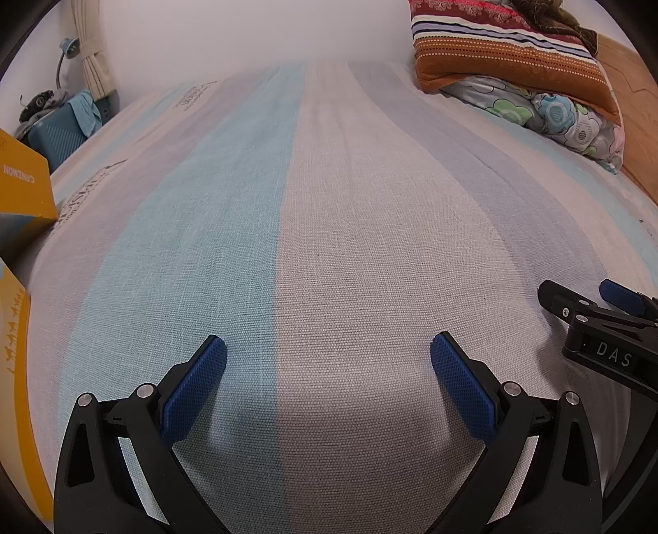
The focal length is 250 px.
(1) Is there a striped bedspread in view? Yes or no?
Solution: yes
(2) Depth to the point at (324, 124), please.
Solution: I'd estimate 314 mm.
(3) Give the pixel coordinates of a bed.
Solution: (350, 206)
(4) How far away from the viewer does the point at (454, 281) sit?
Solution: Its depth is about 125 mm.
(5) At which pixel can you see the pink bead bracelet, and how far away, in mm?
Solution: I'd need a view that shows the pink bead bracelet, and this one doesn't.
